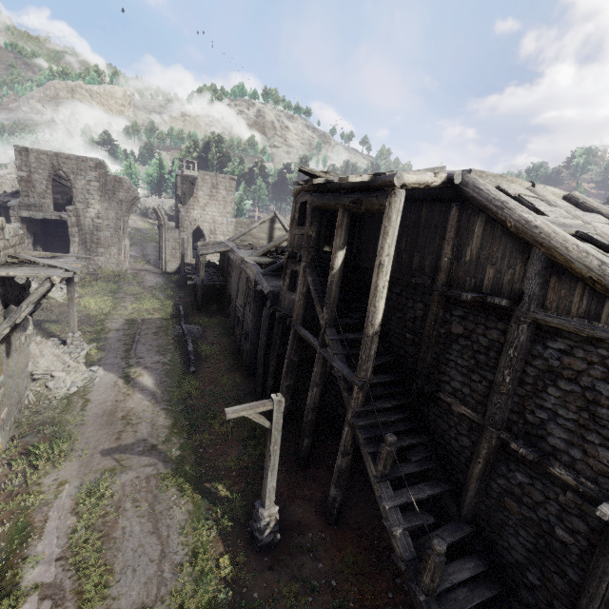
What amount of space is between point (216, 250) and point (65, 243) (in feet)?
54.8

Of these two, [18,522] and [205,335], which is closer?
[18,522]

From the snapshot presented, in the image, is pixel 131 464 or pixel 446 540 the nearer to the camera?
pixel 446 540

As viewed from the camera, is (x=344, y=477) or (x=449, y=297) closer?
(x=449, y=297)

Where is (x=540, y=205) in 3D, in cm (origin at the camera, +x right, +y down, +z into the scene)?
(629, -266, 813)

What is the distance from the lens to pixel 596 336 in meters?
5.64

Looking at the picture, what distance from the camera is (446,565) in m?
7.15

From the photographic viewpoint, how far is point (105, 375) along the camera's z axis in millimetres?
15602

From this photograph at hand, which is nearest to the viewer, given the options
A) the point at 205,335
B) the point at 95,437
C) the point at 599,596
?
the point at 599,596

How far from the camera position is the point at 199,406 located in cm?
1455

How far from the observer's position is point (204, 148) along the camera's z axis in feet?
239

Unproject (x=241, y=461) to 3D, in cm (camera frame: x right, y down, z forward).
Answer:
(-248, 613, 1193)

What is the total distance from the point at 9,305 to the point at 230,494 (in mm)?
10841

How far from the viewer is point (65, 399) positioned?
13867 millimetres

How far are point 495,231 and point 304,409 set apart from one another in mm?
11076

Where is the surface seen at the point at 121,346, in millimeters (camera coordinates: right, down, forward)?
(-11120, 2570, 18484)

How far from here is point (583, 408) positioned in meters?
5.84

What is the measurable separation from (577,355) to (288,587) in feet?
29.2

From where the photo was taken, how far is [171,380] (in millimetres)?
16109

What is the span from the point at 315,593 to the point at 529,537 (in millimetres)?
5474

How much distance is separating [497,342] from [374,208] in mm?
4533

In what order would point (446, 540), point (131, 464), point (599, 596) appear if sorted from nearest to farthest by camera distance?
point (599, 596)
point (446, 540)
point (131, 464)

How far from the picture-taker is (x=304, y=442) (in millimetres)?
11625
